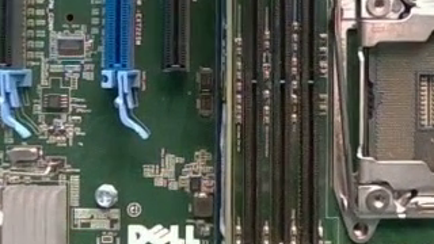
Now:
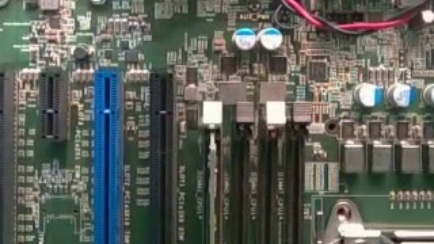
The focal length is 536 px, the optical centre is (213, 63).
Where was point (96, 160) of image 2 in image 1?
out of view
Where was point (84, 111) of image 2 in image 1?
out of view
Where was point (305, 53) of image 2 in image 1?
out of view
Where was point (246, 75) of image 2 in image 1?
out of view
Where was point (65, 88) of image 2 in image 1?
out of view
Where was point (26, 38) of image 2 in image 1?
out of view
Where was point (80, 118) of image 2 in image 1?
out of view
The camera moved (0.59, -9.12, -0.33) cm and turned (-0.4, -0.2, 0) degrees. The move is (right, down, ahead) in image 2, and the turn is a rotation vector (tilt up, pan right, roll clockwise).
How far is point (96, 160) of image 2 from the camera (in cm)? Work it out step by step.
Match in image 1: out of view, so can't triangulate
Estimated depth ≈ 19.2 cm
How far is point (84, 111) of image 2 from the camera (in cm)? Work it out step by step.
Match in image 1: out of view, so can't triangulate
Estimated depth ≈ 20.2 cm
